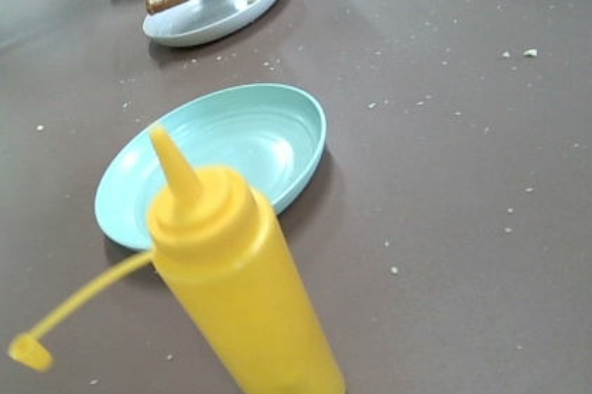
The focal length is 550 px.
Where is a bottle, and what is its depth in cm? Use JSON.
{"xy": [222, 259], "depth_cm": 18.1}
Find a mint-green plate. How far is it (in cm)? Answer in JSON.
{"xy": [260, 129], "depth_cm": 47.3}
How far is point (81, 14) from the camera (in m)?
0.953
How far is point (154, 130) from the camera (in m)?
0.167
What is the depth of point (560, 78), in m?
0.384
